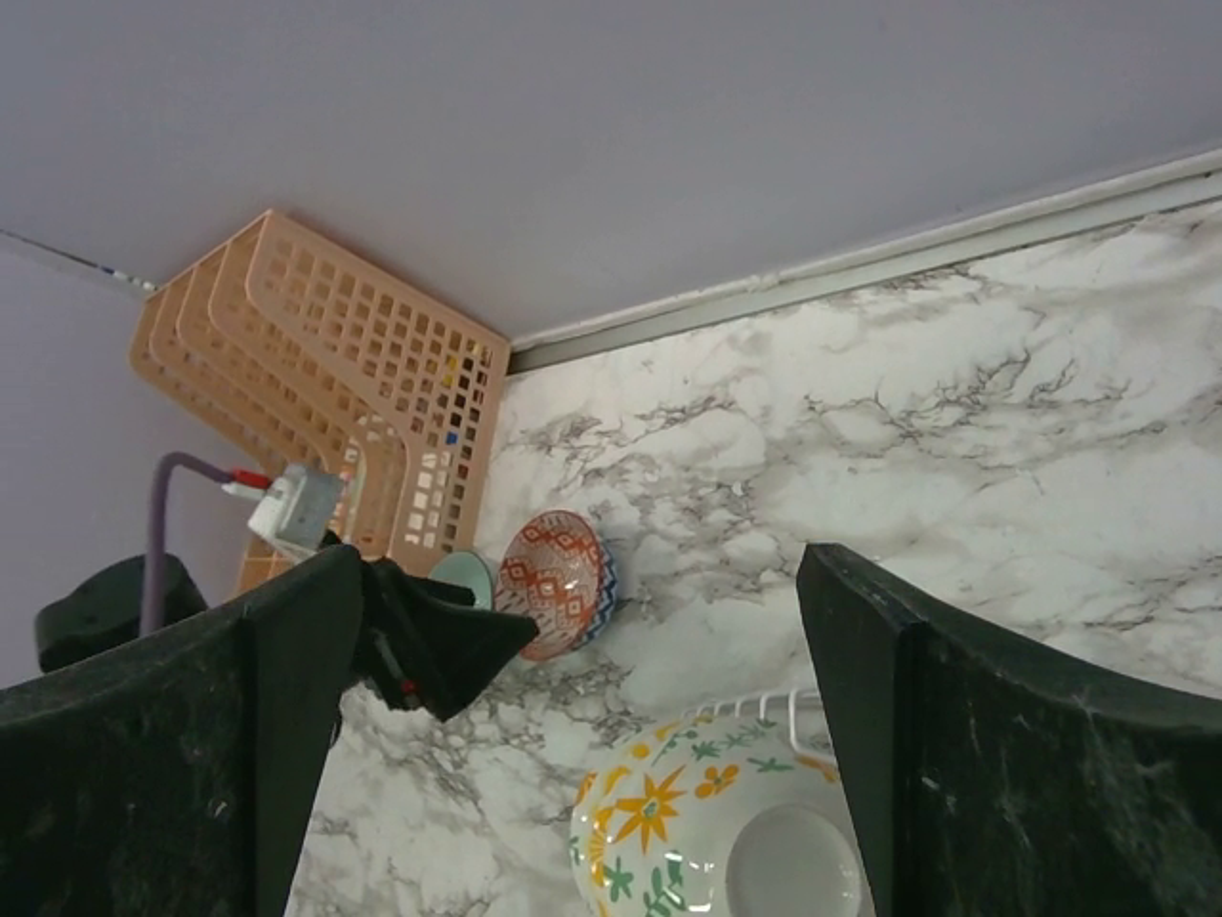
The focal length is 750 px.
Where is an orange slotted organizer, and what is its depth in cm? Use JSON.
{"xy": [316, 358], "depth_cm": 64.9}
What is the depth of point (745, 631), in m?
0.519
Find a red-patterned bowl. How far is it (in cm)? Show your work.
Position in the image: (548, 581)
Edge pixels: (529, 657), (568, 513)
Span in the image = √((568 - 529)² + (657 - 513)²) = 149 px
Actual span ≈ 11.8 cm
Depth = focal length · actual span / span in the image = 750 · 11.8 / 149 = 59.4 cm
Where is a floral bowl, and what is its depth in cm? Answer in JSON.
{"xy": [701, 816], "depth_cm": 27.8}
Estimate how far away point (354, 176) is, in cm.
57.9
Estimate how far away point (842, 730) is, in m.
0.123
